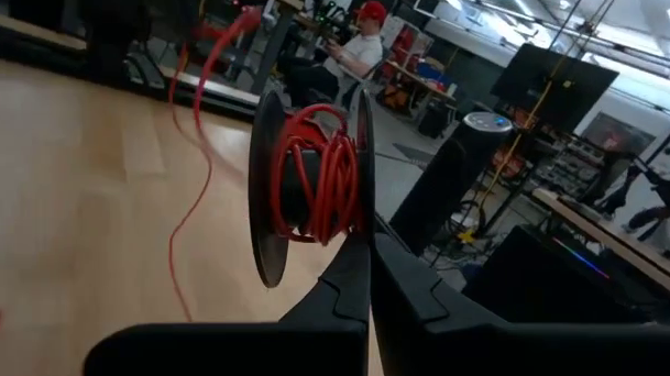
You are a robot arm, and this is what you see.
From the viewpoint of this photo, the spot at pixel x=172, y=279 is 30.4 centimeters away.
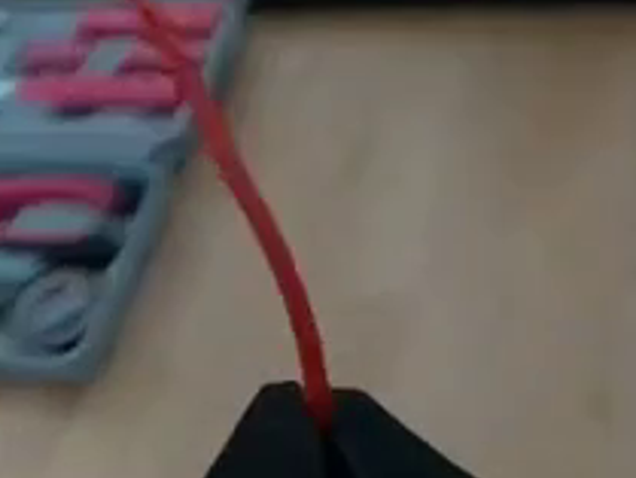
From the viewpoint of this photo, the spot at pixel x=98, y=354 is 41.6 centimeters away.
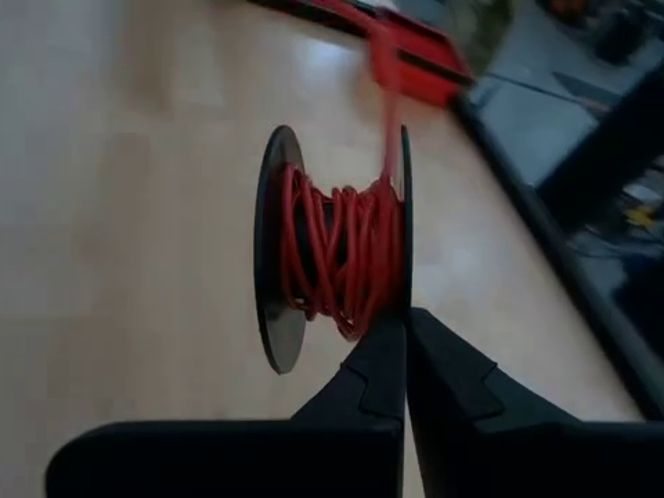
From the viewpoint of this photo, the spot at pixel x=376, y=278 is 10.9 centimeters away.
